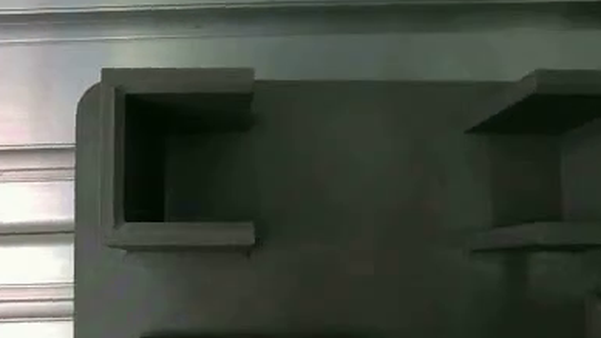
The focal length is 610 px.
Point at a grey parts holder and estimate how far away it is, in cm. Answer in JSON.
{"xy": [587, 144], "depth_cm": 15.6}
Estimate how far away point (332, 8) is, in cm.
17.8
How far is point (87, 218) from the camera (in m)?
0.169
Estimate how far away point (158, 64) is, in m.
0.176
